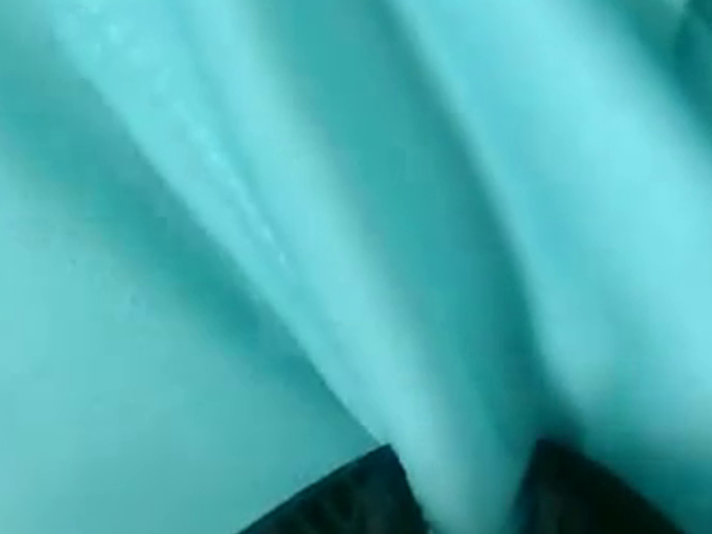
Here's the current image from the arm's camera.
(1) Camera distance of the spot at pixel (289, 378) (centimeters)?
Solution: 12.2
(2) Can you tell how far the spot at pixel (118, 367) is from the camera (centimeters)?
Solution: 12.3
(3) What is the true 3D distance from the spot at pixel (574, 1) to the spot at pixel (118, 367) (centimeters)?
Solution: 6.8
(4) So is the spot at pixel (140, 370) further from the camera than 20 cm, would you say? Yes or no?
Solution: no
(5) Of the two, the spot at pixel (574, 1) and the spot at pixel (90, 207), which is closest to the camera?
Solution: spot at pixel (574, 1)
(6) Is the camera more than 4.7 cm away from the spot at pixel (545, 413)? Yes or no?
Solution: yes
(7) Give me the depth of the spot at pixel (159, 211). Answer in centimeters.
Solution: 12.0
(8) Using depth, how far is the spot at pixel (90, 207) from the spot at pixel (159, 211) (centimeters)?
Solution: 0.8
